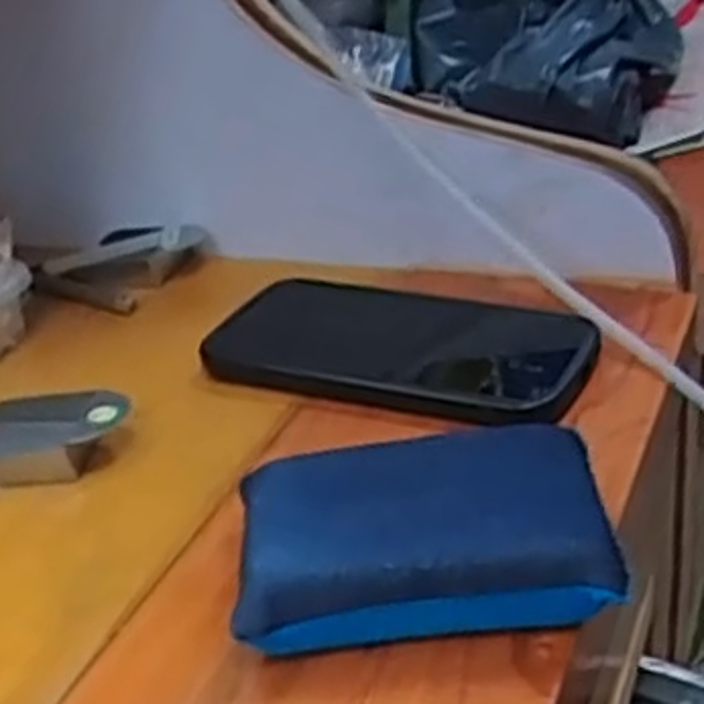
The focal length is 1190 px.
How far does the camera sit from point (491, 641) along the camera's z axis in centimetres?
34.9

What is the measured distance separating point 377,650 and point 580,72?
1.388 ft

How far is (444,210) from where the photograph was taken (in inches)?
21.65

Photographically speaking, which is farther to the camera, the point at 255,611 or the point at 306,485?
the point at 306,485

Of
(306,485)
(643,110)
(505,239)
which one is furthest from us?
(643,110)

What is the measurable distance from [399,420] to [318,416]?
0.03m

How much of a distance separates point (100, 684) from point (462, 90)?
18.74 inches

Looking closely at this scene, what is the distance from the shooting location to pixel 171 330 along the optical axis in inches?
21.91

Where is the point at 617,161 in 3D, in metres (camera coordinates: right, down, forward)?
(0.120, -0.086, 0.532)

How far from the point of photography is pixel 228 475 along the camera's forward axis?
445 millimetres

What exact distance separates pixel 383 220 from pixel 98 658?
0.907ft

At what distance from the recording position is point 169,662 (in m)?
0.36

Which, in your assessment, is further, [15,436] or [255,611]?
[15,436]

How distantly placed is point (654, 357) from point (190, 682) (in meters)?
0.23

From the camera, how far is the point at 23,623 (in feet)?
1.26

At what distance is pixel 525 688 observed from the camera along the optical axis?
0.33 metres

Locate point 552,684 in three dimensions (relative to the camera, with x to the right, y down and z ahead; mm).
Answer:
(57, 94, 331)

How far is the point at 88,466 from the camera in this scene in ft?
1.52

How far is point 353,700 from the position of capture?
1.090 ft

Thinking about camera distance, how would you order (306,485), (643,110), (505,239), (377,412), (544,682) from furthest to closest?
1. (643,110)
2. (505,239)
3. (377,412)
4. (306,485)
5. (544,682)

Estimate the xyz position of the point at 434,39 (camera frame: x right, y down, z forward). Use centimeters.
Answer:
(5.4, -20.3, 77.2)

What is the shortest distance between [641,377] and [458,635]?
162 millimetres
